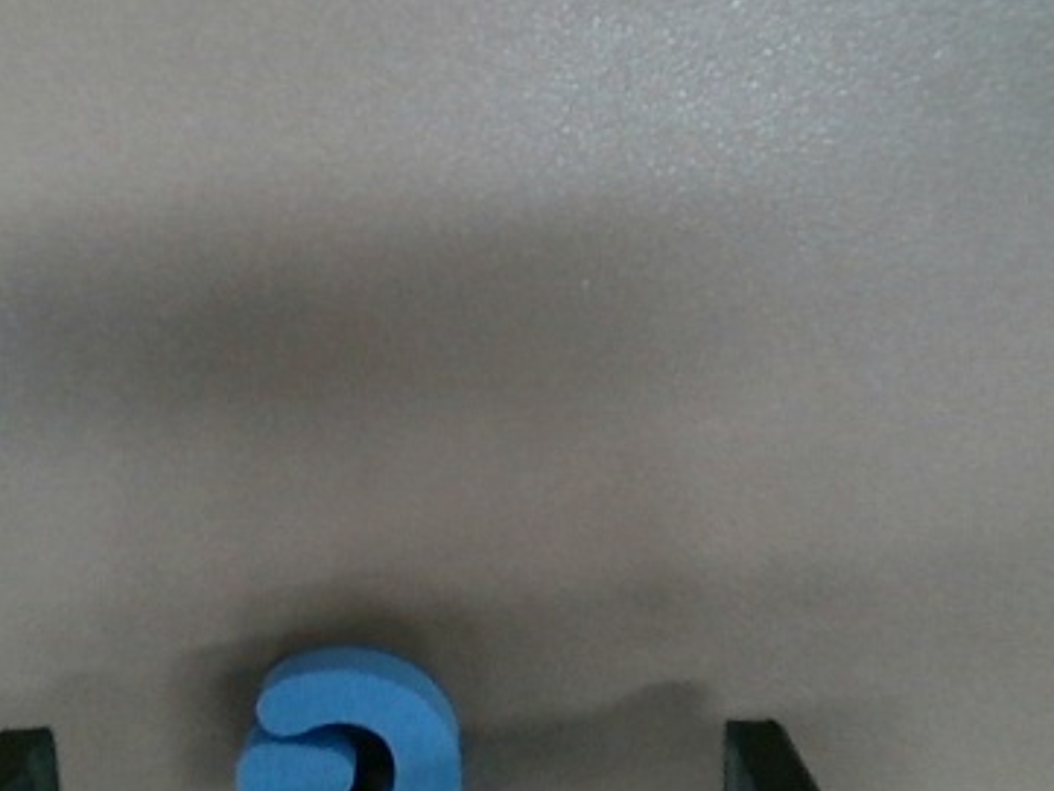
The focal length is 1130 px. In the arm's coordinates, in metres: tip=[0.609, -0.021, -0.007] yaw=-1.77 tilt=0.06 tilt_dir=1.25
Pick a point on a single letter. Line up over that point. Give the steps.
Single letter: at (351, 763)
Spot straight below the gripper: (392, 742)
Gap right in the image ≈ -0.005 m
Gap up in the image ≈ 0.000 m
Image right, in the arm's axes = (cos(yaw), sin(yaw)) = (cos(-1.77), sin(-1.77)) = (-0.198, -0.980)
Image up, in the arm's axes = (-sin(yaw), cos(yaw)) = (0.980, -0.198)
Move = gap right × image right + gap up × image up = -0.005 × (-0.198, -0.980) + 0.000 × (0.980, -0.198) = (0.001, 0.005) m
New position = tip + move = (0.609, -0.021) + (0.001, 0.005) = (0.610, -0.016) m
Length of the move = √(0.001² + 0.005²) = 0.005 m
Lined up before the move (within 0.02 m)? 0.005 < 0.02, so yes
